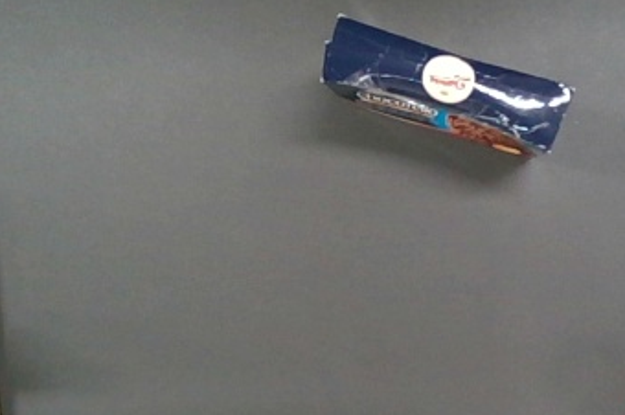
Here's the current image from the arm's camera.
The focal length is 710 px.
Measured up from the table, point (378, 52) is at 0.126 m.
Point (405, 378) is 0.000 m above the table.
